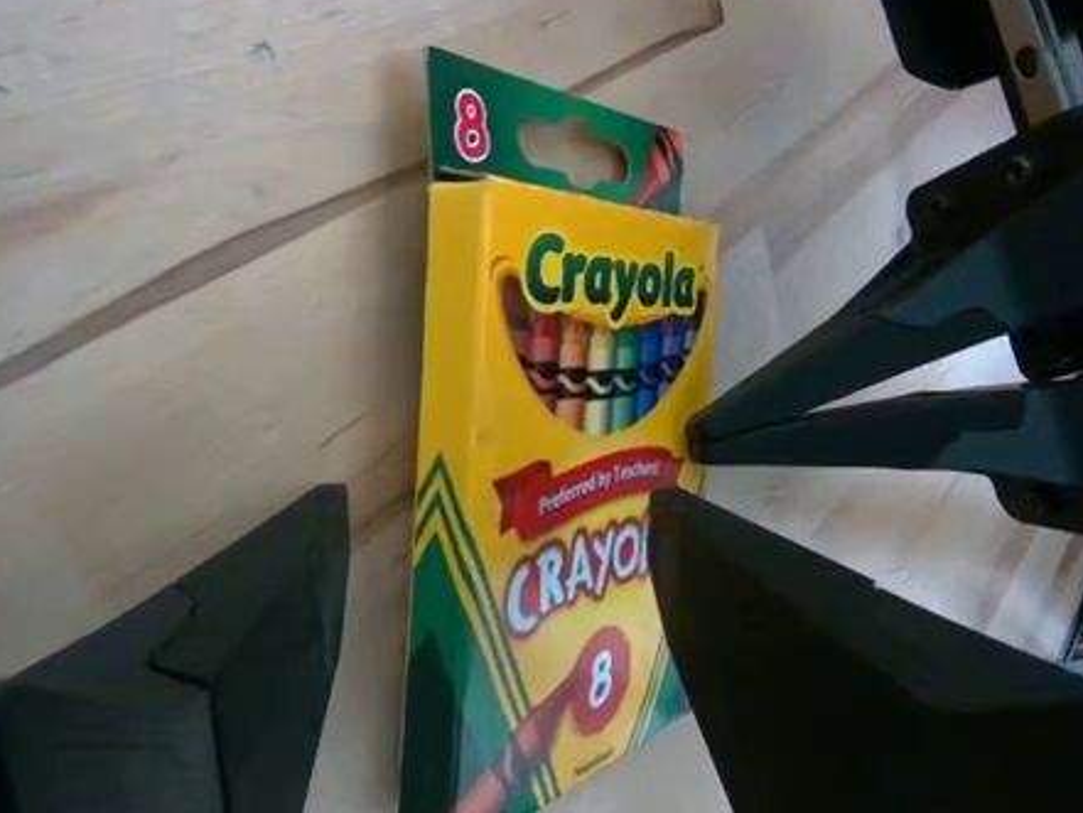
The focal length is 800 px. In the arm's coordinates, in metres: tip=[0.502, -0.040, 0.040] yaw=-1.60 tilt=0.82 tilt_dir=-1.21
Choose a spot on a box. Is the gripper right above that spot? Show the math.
Box: at (556, 519)
Spot straight below the gripper: (478, 512)
Gap right in the picture ≈ 0.018 m
Gap up in the picture ≈ -0.004 m
Picture right, in the arm's axes = (cos(yaw), sin(yaw)) = (cos(-1.60), sin(-1.60)) = (-0.029, -1.000)
Picture up, in the arm's axes = (-sin(yaw), cos(yaw)) = (1.000, -0.029)
Move = gap right · picture right + gap up · picture up = 0.018 · (-0.029, -1.000) + (-0.004) · (1.000, -0.029) = (-0.005, -0.018) m
Goal = tip + move = (0.502, -0.040) + (-0.005, -0.018) = (0.497, -0.058) m
Length of the move = √((-0.005)² + (-0.018)²) = 0.019 m
Lined up (within 0.02 m)? 0.019 < 0.02, so yes
